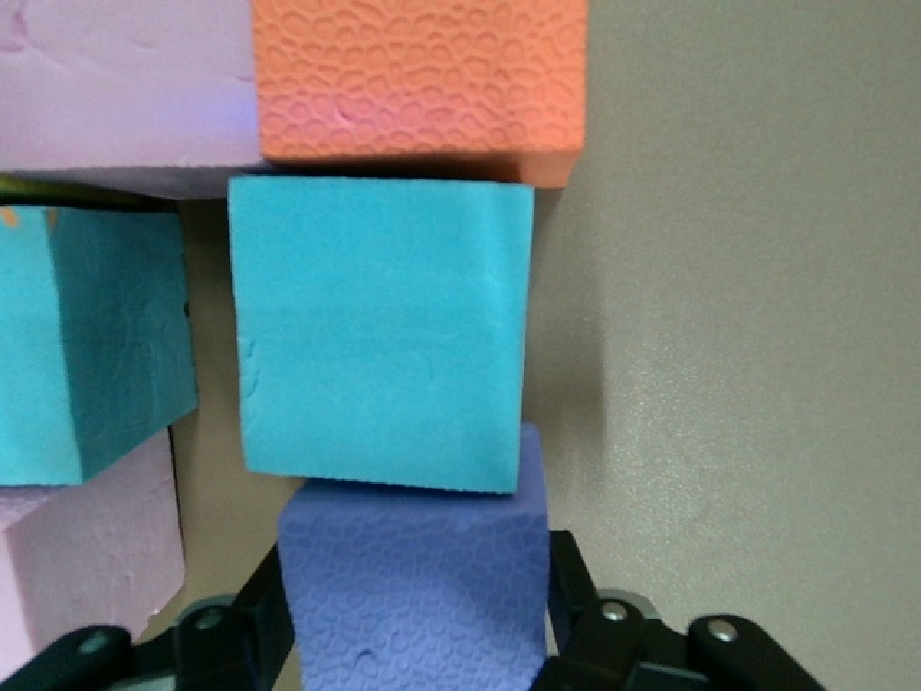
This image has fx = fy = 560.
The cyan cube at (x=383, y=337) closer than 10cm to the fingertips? yes
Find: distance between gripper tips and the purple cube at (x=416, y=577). 42mm
